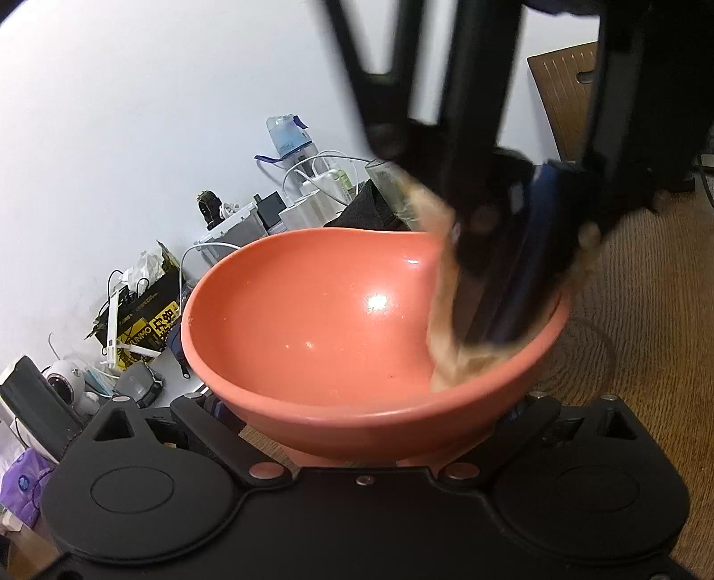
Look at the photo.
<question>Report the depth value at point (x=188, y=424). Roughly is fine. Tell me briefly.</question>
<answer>Its depth is about 8 cm.</answer>
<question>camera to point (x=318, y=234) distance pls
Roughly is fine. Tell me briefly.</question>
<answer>I'd estimate 18 cm.</answer>
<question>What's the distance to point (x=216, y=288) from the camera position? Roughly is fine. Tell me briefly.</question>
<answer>13 cm.</answer>
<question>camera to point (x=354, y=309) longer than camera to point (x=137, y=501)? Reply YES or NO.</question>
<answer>YES.</answer>
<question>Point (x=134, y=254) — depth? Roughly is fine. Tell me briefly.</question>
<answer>Estimated at 57 cm.</answer>
